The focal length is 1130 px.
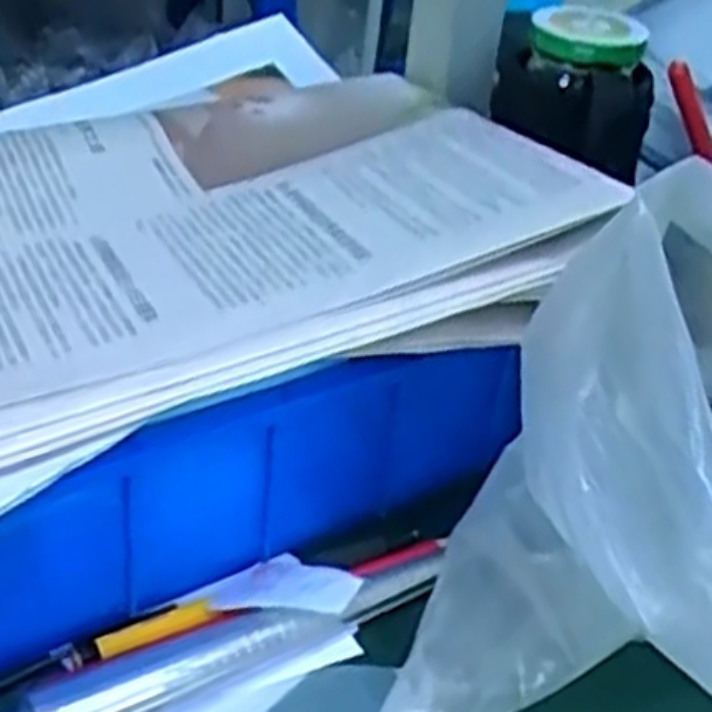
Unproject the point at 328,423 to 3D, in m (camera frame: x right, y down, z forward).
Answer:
(-0.010, 0.024, 0.399)

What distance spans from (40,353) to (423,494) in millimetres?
168

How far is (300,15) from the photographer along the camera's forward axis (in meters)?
1.849

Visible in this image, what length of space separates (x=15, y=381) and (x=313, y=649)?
0.140 m

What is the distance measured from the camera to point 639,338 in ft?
0.974

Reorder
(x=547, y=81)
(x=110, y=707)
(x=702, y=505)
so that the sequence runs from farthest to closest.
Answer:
(x=547, y=81), (x=110, y=707), (x=702, y=505)

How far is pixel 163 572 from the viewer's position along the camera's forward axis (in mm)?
398

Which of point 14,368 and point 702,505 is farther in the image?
point 14,368

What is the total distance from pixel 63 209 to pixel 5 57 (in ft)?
6.677

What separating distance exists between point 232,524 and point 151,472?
56 millimetres

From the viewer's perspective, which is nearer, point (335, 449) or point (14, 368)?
point (14, 368)

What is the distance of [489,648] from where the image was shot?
39.0cm

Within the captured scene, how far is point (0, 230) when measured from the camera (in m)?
0.421

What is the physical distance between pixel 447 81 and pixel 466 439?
162mm

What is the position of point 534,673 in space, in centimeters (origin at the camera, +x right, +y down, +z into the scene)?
(5.7, 10.2, 36.2)

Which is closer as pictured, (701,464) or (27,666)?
(701,464)

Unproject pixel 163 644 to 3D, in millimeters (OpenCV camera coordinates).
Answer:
(-64, 96, 372)

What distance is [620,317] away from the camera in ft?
0.992

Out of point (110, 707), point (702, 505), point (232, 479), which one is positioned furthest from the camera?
point (232, 479)

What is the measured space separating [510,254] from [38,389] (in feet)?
0.518

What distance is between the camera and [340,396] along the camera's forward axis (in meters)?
0.391

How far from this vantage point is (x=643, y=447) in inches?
11.47

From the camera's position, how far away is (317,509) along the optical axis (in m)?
0.429
